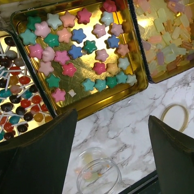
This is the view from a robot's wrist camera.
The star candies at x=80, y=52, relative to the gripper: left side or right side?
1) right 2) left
2) left
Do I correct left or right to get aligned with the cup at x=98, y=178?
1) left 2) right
1) left
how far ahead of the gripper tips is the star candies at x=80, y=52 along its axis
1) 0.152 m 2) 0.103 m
1) 0.152 m
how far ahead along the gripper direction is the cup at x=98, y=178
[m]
0.010 m
